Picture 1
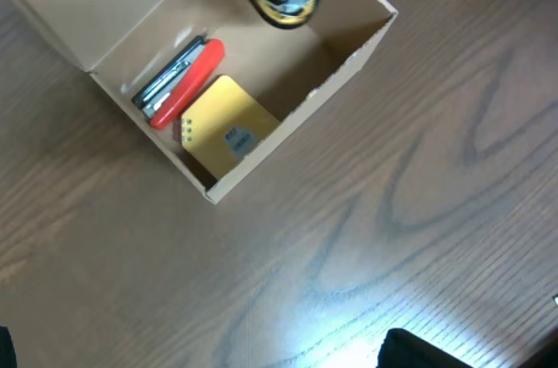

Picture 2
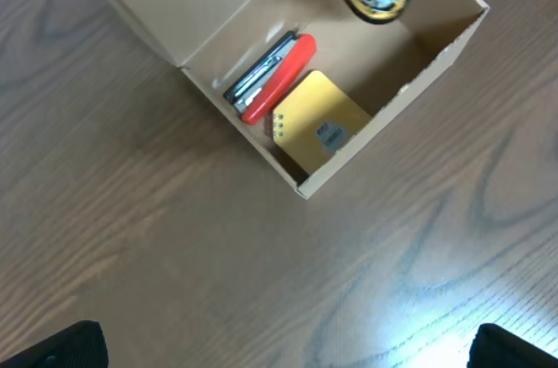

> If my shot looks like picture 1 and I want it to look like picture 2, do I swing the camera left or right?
left
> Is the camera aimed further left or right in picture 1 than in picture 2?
right
